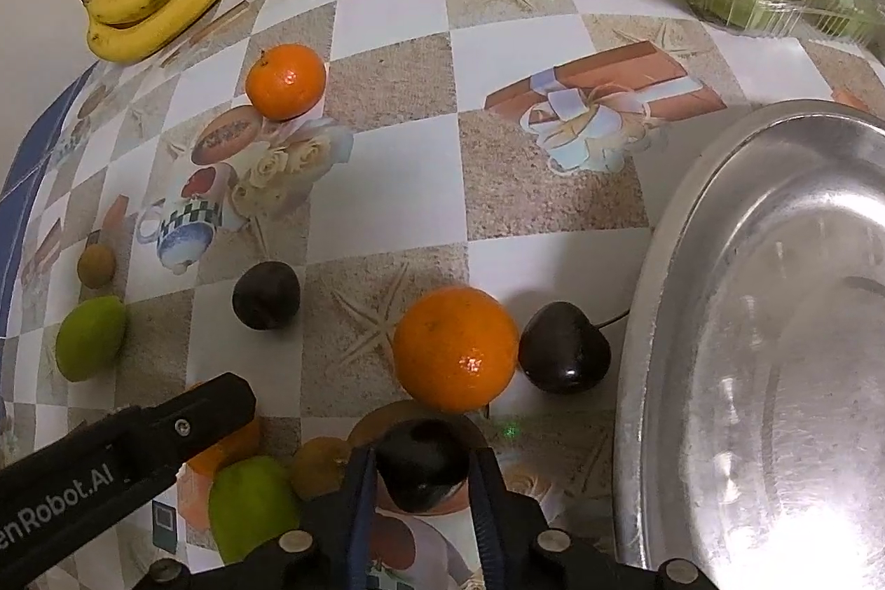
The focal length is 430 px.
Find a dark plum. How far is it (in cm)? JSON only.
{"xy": [422, 465], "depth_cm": 12.2}
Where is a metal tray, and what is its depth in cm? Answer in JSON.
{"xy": [645, 360], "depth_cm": 9.6}
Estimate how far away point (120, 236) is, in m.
0.223
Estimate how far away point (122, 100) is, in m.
0.272
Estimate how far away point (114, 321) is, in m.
0.189
